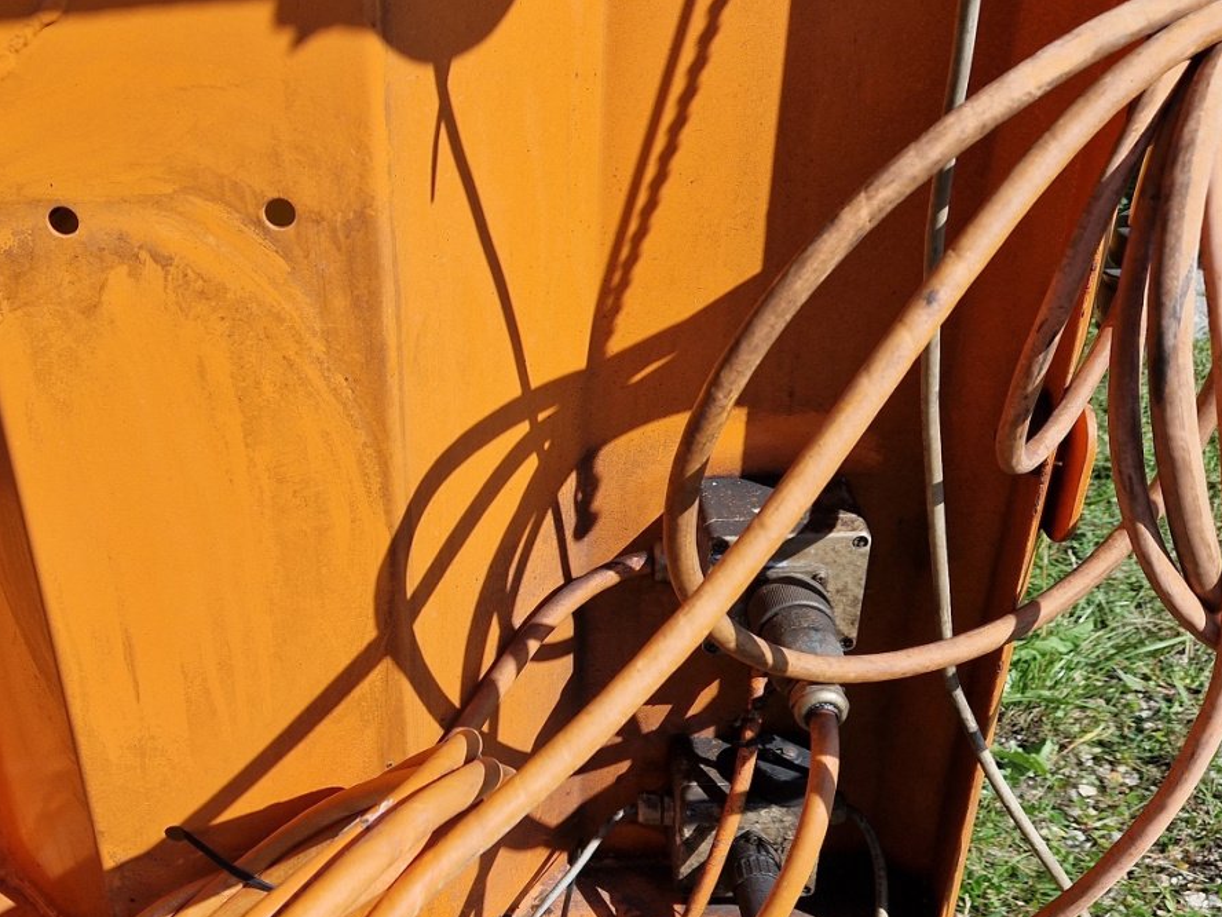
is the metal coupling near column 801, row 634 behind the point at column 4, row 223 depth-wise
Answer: yes
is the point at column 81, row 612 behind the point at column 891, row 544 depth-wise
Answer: no
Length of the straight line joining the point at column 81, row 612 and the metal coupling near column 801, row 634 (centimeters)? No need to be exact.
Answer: 42
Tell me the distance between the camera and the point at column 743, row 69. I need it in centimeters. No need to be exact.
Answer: 103
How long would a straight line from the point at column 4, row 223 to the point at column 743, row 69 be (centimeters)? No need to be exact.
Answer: 43
